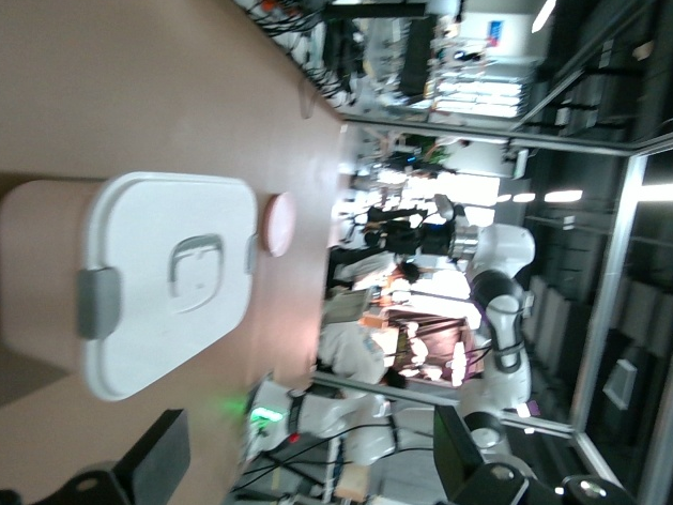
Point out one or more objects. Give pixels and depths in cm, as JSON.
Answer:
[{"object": "box", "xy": [167, 275], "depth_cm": 45.8}]

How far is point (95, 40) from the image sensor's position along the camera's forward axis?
50.9 centimetres

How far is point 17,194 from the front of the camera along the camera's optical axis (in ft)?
1.387

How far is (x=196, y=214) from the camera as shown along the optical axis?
49.8cm

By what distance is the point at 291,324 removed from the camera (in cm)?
147.8

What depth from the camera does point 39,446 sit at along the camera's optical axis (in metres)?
0.510

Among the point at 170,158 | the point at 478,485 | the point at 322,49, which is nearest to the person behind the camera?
the point at 478,485

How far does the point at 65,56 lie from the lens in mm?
474

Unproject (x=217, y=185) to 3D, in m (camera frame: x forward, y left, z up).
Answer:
(0.542, 0.155, 0.087)

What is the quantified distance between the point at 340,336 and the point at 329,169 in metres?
1.407

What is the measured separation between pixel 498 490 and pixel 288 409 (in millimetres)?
1220

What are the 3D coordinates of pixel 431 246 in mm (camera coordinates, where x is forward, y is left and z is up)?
(906, -208, 13)

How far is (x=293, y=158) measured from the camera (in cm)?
125.9

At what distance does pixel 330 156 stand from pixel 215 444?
111.2cm

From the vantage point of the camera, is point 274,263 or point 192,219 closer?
point 192,219

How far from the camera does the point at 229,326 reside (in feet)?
2.072

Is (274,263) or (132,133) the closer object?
(132,133)

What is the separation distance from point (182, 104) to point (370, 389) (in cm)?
146.5
